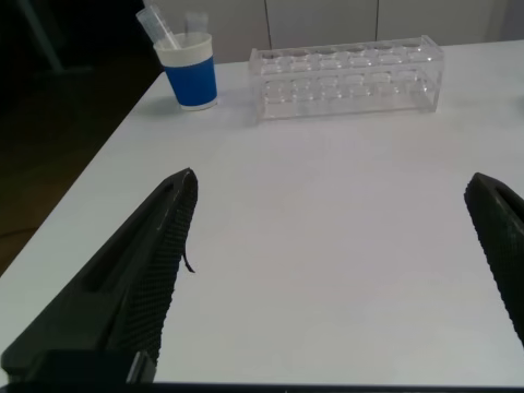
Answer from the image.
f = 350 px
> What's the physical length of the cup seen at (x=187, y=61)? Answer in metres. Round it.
0.11 m
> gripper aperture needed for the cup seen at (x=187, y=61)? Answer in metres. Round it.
0.06 m
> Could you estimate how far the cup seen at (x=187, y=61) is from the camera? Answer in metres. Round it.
0.46 m
